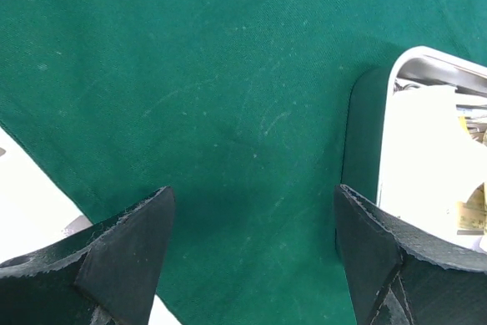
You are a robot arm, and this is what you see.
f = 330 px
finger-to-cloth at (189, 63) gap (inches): 3.2
